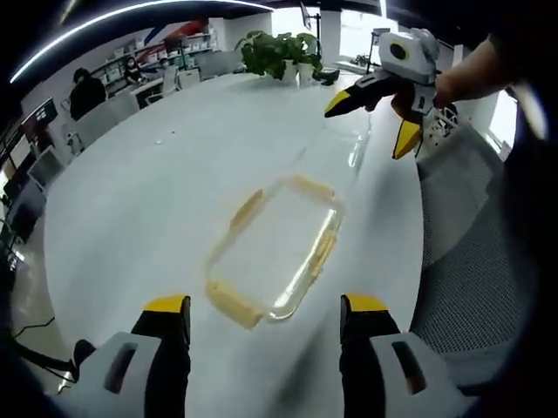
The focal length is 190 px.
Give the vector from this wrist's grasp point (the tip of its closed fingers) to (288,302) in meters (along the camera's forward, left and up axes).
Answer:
(0.044, -0.017, -0.041)

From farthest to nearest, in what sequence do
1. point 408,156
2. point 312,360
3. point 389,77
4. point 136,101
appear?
point 136,101 > point 408,156 > point 389,77 > point 312,360

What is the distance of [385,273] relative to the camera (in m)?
0.18

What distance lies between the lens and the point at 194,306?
16.3cm

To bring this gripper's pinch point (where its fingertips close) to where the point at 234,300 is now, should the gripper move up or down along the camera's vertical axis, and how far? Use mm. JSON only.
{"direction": "down", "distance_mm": 40}

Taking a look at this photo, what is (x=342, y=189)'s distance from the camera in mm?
267

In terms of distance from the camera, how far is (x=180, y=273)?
18.6cm

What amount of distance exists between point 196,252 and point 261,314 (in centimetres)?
10.4

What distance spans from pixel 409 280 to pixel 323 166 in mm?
223

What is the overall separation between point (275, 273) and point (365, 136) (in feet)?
1.27

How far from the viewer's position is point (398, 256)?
193mm

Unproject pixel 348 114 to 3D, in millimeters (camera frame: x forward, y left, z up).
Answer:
(474, -225, 292)

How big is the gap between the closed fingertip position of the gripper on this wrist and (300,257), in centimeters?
8.2

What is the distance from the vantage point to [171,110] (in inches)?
22.55

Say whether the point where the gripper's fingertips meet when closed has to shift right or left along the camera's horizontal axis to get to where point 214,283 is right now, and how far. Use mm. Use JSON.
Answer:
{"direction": "left", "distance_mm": 60}

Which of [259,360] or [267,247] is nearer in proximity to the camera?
[259,360]

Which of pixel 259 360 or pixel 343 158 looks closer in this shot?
pixel 259 360

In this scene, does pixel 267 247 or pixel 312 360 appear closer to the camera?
pixel 312 360

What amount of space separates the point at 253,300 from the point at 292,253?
68mm

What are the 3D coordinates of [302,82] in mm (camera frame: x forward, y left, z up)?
(689, -132, 587)

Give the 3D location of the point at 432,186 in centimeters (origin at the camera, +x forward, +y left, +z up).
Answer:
(28.0, -33.2, 5.1)

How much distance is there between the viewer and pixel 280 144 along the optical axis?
34.5cm

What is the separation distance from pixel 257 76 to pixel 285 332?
118.6 centimetres

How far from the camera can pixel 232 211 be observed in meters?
0.24

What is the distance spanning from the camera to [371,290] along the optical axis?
170 millimetres

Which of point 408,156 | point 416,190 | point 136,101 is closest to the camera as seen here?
point 416,190

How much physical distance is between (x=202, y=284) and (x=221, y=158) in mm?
228
